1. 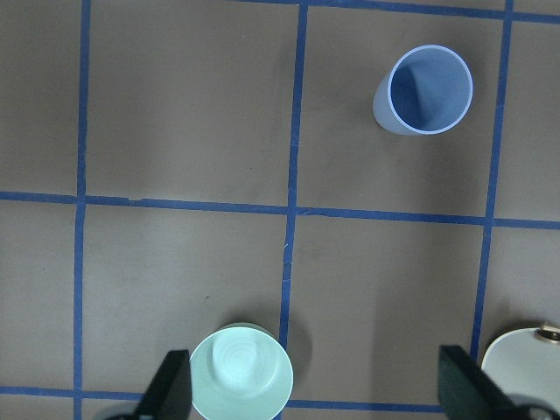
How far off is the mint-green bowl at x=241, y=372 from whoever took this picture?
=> 48.8 centimeters
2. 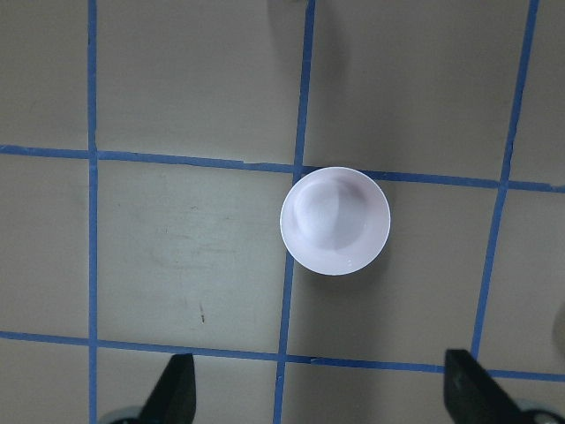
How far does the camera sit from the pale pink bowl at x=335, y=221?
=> 48.0 centimeters
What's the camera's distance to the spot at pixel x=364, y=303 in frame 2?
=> 50.5 centimeters
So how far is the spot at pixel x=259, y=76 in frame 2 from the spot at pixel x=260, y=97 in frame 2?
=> 2.3 centimeters
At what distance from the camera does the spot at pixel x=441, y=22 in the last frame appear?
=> 44.2 centimeters
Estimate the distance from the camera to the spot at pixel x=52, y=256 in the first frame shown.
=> 47.2 centimeters
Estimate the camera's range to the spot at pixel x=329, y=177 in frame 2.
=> 46.4 centimeters
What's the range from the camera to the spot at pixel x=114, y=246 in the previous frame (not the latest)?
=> 47.4 centimeters
